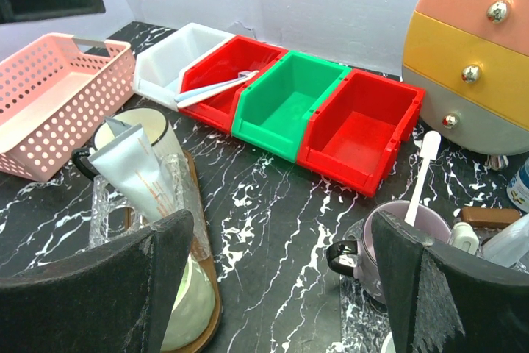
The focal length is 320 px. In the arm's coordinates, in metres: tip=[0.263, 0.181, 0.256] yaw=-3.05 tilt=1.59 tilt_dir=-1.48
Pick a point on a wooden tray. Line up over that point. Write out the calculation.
Wooden tray: pixel (217, 301)
Where the gripper would land: (305, 348)
Gap right in the picture: about -0.091 m
Gap up in the picture: about 0.039 m
Picture right, in the arm's axes = (cos(yaw), sin(yaw)) = (cos(-3.05), sin(-3.05)) = (-0.996, -0.091)
Picture up, in the arm's axes = (-sin(yaw), cos(yaw)) = (0.091, -0.996)
Move = gap right * picture right + gap up * picture up = -0.091 * (-0.996, -0.091) + 0.039 * (0.091, -0.996) = (0.094, -0.031) m
New position = tip + move = (0.263, 0.181) + (0.094, -0.031) = (0.357, 0.150) m
Distance to move = sqrt(0.094^2 + (-0.031)^2) = 0.099 m
Lined up to begin with (within 0.02 m)? 0.099 >= 0.02, so no
